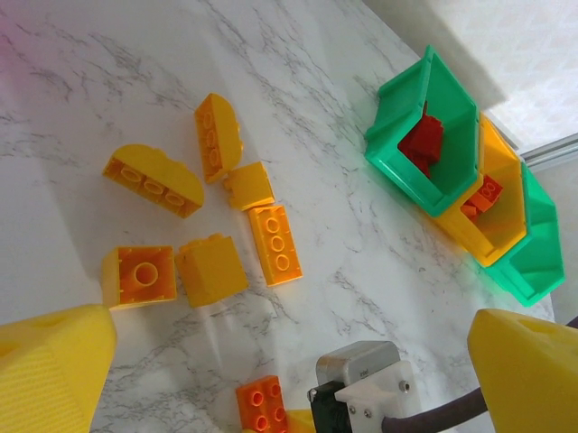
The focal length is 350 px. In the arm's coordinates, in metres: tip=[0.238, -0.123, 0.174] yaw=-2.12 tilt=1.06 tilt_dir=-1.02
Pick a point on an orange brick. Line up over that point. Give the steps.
Orange brick: at (263, 405)
Spot straight below the gripper: (123, 338)
Offset right in the picture: about 0.098 m
Offset up in the picture: about -0.042 m
Picture right, in the arm's axes = (cos(yaw), sin(yaw)) = (cos(-2.12), sin(-2.12)) = (-0.522, -0.853)
Picture up, in the arm's axes = (-sin(yaw), cos(yaw)) = (0.853, -0.522)
Move = offset right * picture right + offset up * picture up = 0.098 * (-0.522, -0.853) + (-0.042) * (0.853, -0.522) = (-0.087, -0.062) m
Goal = tip + move = (0.238, -0.123) + (-0.087, -0.062) = (0.151, -0.185) m
Distance to move = sqrt((-0.087)^2 + (-0.062)^2) = 0.107 m
Lined up to begin with (within 0.02 m)? 0.107 >= 0.02, so no
